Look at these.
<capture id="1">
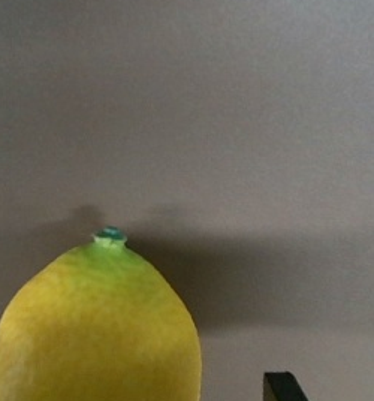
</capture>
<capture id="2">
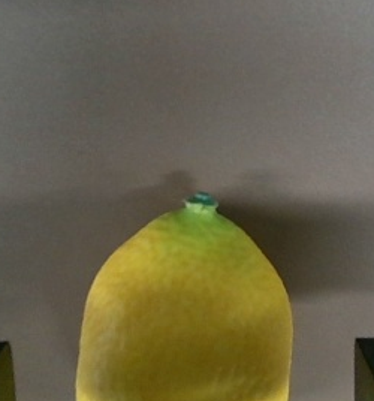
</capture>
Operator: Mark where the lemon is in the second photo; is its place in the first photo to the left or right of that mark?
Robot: left
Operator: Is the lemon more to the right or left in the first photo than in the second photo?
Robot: left
